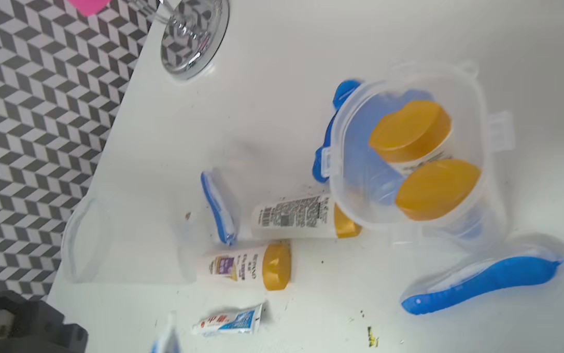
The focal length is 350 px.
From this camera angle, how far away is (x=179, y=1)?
643 mm

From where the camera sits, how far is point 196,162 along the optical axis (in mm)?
480

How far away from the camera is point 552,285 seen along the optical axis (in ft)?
0.737

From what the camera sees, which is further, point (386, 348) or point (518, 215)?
point (386, 348)

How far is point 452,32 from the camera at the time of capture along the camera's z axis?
1.042 feet

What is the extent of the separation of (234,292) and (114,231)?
282 millimetres

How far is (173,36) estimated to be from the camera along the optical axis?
0.573m

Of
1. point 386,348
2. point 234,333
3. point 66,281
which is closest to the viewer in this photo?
point 386,348

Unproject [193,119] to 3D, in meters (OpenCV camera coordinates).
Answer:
(-0.130, -0.077, 0.516)

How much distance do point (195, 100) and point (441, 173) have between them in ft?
1.380

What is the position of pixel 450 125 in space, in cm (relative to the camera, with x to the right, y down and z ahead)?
(8.7, -2.5, 18.1)

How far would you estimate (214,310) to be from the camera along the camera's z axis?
1.267ft

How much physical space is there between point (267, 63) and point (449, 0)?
8.38 inches

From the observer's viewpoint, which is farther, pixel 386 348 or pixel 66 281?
pixel 66 281

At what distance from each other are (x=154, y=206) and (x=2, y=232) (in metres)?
0.341

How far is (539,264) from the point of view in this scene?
22.3cm

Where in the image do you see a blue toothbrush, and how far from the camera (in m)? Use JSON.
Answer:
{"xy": [479, 280], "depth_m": 0.242}

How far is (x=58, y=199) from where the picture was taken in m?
0.678
